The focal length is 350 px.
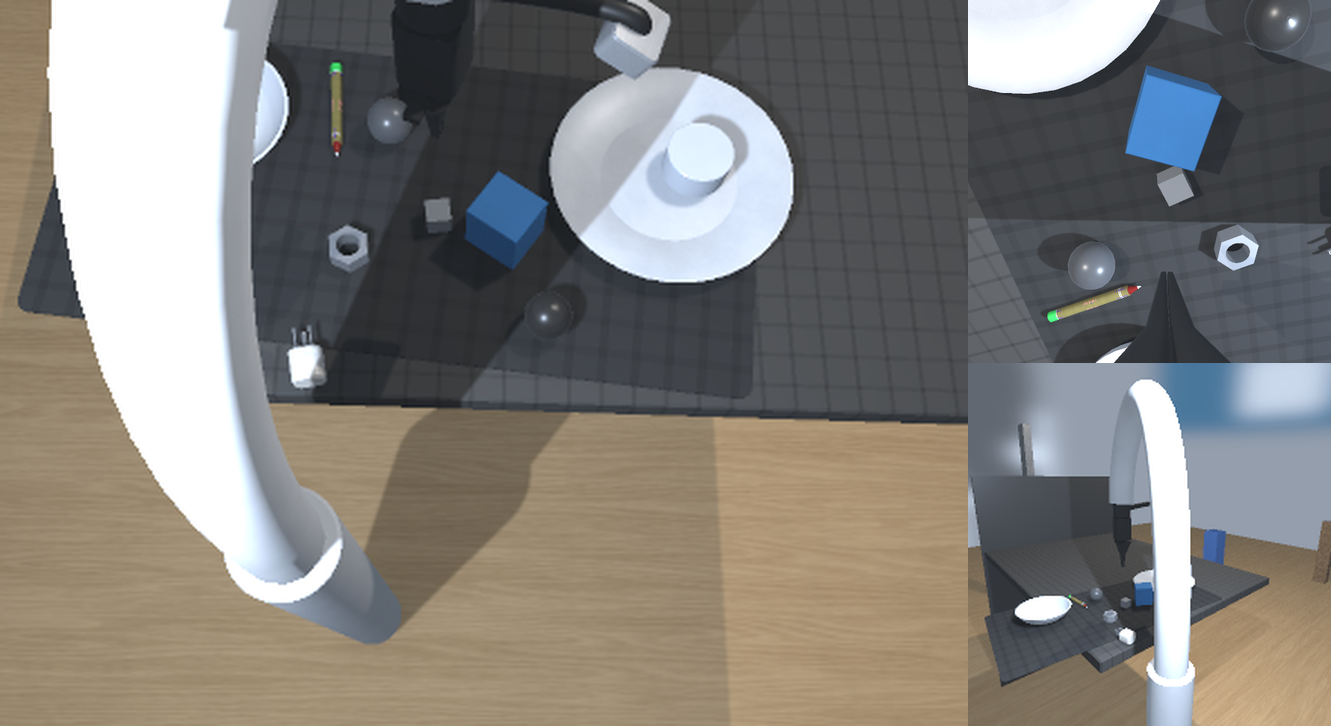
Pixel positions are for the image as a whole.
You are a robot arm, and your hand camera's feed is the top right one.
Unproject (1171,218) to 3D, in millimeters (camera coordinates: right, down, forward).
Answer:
(19, 32, 304)

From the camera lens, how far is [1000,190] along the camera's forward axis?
0.955ft

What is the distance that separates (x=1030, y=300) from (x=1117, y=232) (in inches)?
4.58

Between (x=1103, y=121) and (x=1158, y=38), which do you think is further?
(x=1103, y=121)

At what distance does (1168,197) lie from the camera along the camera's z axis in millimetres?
272

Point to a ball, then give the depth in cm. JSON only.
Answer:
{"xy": [1091, 265], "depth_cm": 28.0}

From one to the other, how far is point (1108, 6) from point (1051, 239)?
19.4 centimetres

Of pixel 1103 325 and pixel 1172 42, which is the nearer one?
pixel 1172 42

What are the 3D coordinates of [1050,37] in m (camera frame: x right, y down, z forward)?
(-0.066, -0.097, 0.235)

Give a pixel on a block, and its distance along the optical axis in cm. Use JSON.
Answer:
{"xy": [1171, 118], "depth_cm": 21.4}

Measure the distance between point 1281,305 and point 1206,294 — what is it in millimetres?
76

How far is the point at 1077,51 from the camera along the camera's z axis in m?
0.235

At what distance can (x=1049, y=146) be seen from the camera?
0.906ft

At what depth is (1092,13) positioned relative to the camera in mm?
229

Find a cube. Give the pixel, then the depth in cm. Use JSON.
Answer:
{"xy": [1174, 185], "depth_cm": 26.8}

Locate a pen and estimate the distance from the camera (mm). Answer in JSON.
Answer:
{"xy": [1091, 302], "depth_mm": 330}

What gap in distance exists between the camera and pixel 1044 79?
0.240 metres

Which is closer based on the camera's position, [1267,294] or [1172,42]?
[1172,42]

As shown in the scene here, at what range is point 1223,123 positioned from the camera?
270 mm

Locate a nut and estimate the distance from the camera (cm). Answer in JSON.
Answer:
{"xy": [1237, 256], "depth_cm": 31.2}

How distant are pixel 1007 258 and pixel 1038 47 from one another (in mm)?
189

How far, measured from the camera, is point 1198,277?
331 mm
